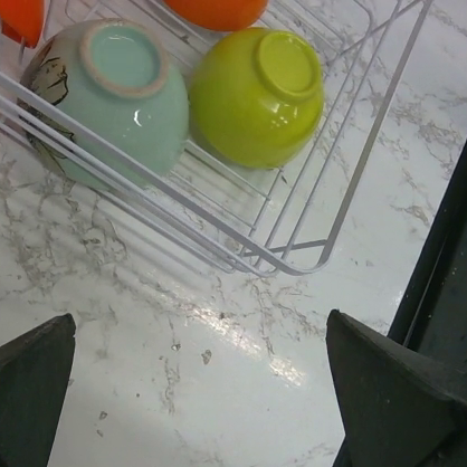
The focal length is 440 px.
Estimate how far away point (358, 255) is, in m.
0.402
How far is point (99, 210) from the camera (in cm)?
32.6
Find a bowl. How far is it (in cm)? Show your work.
Location: (256, 94)
Edges: (256, 28), (256, 167)
Size in pixels = 167 - 28 = 139 px
Actual size: about 9.9 cm
Distance = focal length * actual size / size in pixels = 440 * 9.9 / 139 = 31.3 cm
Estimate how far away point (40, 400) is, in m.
0.118
